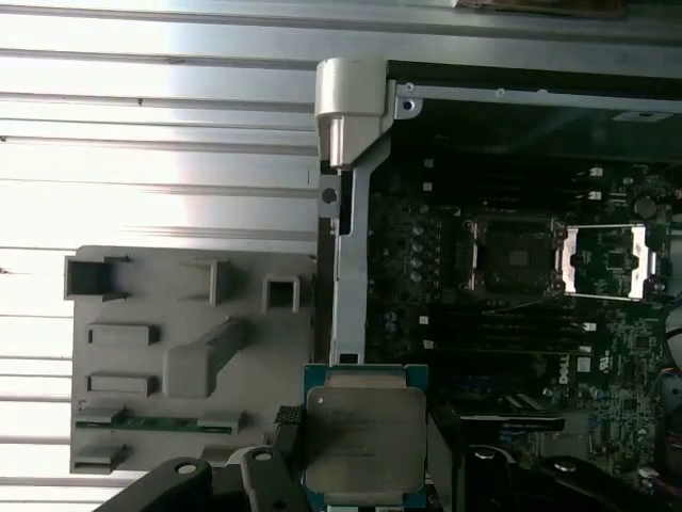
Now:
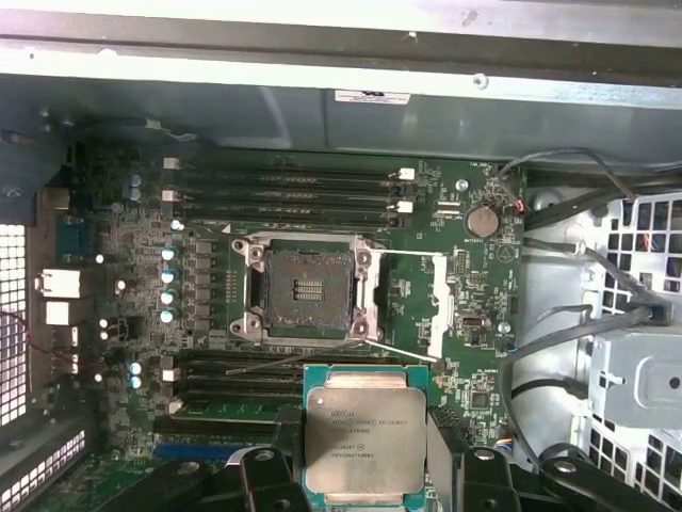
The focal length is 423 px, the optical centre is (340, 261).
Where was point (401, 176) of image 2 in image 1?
[592, 174]
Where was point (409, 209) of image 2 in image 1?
[599, 197]
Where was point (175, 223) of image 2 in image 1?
[425, 207]
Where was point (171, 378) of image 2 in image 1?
[425, 322]
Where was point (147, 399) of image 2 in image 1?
[394, 342]
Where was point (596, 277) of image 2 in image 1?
out of view
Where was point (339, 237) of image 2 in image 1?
[539, 218]
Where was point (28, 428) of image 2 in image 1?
hidden
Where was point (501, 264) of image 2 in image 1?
[656, 239]
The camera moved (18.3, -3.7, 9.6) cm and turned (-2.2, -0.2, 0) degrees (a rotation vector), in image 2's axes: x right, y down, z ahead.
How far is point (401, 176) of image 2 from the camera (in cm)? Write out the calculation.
Match in image 1: (592, 174)
Lens distortion: small
Without the rotation = (592, 174) rotated by (2.2, 0.2, 0) degrees = (596, 157)
Parallax in x = 596 - 401 = 195 px
Pixels from centre = 596 - 340 = 256 px
Depth = (focal length * move right - pixels from centre * move ahead) / parallax = (423 * 18.3 - 256 * 9.6) / 195 = (7740.9 - 2457.6) / 195 = 5283.3 / 195 = 27.1 cm
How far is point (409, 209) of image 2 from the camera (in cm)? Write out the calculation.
Match in image 1: (599, 197)
Lens distortion: small
Without the rotation = (599, 197) rotated by (2.2, 0.2, 0) degrees = (603, 180)
Parallax in x = 603 - 409 = 194 px
Pixels from centre = 603 - 340 = 263 px
Depth = (focal length * move right - pixels from centre * move ahead) / parallax = (423 * 18.3 - 263 * 9.6) / 194 = (7740.9 - 2524.8) / 194 = 5216.1 / 194 = 26.9 cm
